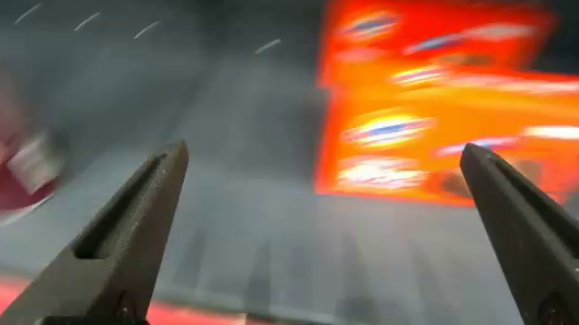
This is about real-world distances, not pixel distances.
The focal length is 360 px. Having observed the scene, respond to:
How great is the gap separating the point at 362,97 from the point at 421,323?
144 mm

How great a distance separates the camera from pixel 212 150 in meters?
0.323

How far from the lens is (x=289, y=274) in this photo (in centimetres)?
23.9

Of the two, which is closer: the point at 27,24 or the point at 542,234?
the point at 542,234

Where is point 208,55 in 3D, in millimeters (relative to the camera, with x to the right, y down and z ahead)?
(-90, -120, 403)

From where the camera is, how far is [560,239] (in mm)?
82

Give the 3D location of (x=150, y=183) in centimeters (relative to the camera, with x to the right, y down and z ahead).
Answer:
(-3.8, 0.6, 10.0)

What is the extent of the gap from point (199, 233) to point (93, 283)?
19.4 cm

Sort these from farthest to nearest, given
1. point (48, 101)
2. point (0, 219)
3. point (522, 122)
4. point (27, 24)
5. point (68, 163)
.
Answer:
point (27, 24) → point (48, 101) → point (68, 163) → point (0, 219) → point (522, 122)

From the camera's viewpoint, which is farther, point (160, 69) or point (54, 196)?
point (160, 69)

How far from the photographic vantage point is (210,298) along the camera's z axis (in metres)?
0.227

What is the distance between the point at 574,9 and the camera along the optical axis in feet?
1.002

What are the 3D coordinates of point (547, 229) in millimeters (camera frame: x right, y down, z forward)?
(61, 16, 83)

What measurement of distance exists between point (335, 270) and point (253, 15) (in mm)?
269

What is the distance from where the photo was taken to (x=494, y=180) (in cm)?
10.0

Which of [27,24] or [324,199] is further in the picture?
[27,24]

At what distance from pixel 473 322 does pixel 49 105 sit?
1.360 feet

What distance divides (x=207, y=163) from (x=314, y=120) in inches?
4.45

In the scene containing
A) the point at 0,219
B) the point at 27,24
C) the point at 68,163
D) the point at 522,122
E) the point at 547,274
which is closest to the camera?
the point at 547,274

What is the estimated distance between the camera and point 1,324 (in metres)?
0.063

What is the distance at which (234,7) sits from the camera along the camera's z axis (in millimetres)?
369

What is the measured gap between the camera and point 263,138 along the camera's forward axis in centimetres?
33.7

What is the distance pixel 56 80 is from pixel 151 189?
1.231 feet
